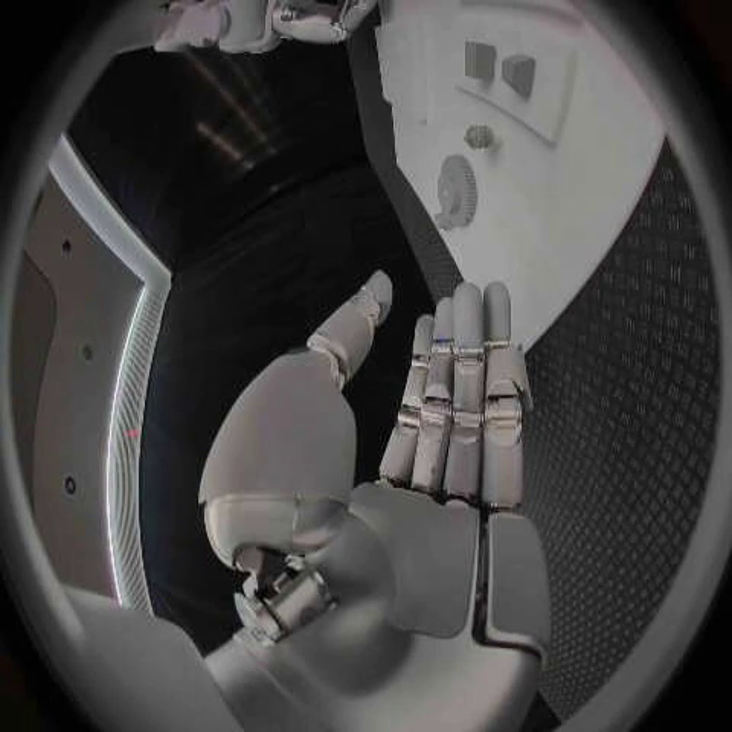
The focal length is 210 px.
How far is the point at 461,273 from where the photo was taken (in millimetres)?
242

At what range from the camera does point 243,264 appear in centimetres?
100.4

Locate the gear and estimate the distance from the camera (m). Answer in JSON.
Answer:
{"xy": [456, 186], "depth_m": 0.161}

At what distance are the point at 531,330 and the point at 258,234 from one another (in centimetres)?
134.0

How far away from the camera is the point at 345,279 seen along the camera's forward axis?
872 millimetres

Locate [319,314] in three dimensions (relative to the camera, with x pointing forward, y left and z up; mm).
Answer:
(847, 207, 173)

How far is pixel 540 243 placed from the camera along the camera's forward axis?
106mm

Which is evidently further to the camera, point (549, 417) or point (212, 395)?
point (212, 395)

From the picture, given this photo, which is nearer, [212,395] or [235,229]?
[212,395]

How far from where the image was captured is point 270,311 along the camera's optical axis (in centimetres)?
89.1

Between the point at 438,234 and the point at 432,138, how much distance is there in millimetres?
112

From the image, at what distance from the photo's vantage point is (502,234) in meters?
0.14

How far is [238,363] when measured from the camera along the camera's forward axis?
2.793ft

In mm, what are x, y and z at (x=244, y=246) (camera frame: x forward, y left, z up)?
(1039, 740, 575)

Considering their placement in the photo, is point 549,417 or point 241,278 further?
point 241,278

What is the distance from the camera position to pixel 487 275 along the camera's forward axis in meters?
0.19

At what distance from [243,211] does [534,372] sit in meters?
1.52

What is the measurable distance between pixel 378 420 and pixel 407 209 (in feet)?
1.69
